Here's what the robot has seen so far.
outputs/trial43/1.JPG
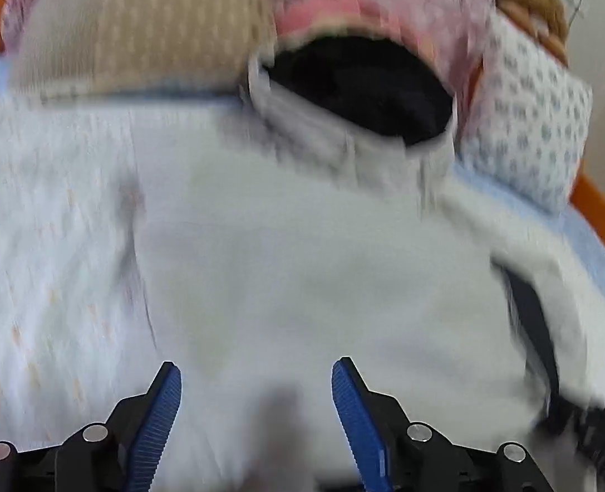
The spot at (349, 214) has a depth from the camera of 0.210 meters.
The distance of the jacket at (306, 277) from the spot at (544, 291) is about 0.317 meters.
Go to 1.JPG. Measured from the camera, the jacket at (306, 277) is 0.163 meters away.
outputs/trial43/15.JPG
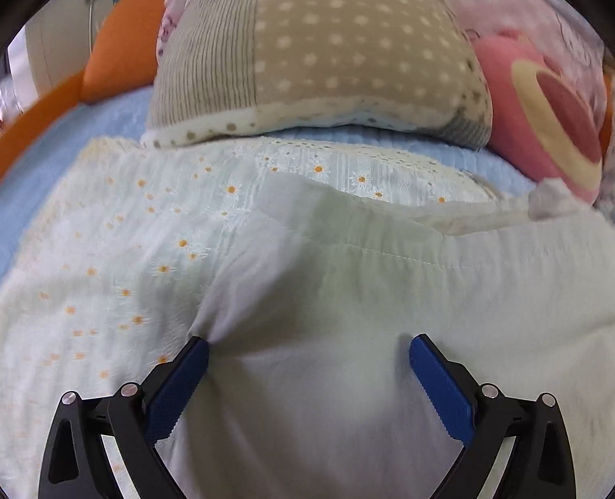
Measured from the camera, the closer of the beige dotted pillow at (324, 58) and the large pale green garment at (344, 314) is the large pale green garment.
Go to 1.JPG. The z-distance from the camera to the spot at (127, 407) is 0.074 meters.
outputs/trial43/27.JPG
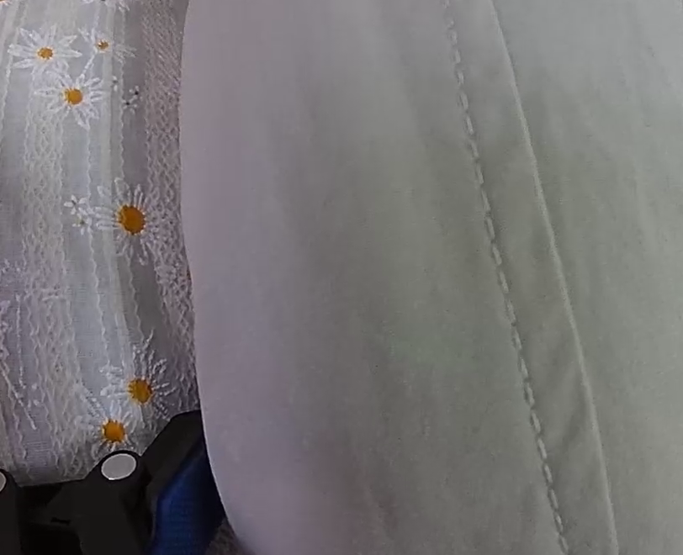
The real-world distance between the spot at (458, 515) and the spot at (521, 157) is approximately 0.053 meters.
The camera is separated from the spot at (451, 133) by 0.071 meters.
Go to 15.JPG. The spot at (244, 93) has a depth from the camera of 0.190 meters.
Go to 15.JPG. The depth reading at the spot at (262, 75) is 0.178 meters.
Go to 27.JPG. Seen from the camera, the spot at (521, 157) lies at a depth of 0.070 meters.
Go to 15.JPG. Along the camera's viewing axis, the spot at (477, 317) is 0.111 meters out.
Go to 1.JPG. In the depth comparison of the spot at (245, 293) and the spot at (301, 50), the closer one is the spot at (245, 293).
